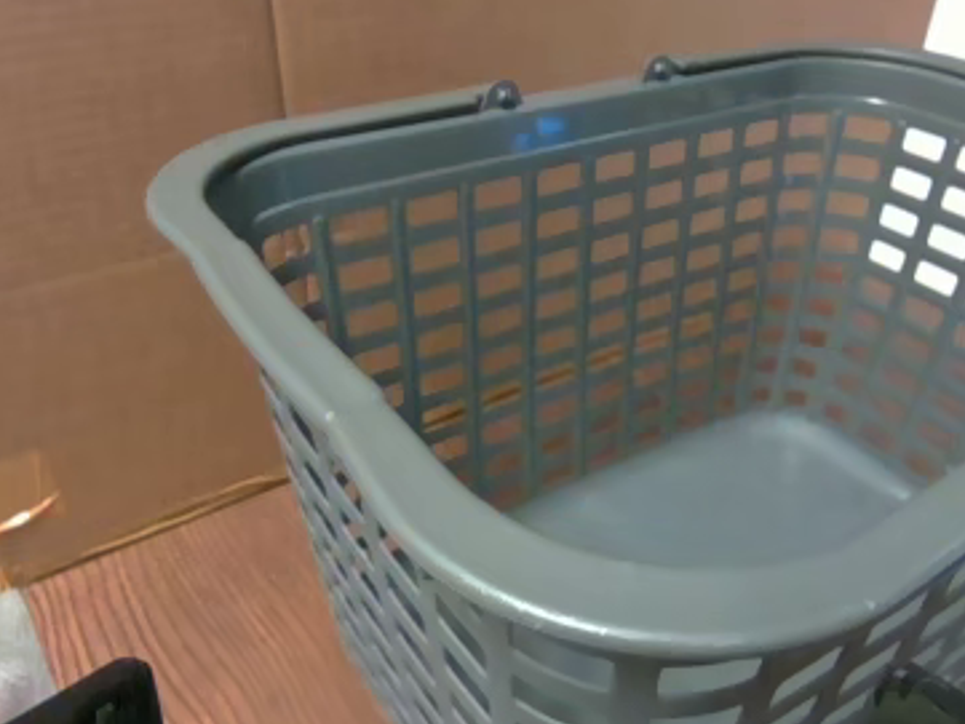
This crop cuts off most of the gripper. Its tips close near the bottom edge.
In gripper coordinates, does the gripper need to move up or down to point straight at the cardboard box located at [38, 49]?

up

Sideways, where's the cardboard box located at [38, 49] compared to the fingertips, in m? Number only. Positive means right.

-0.210

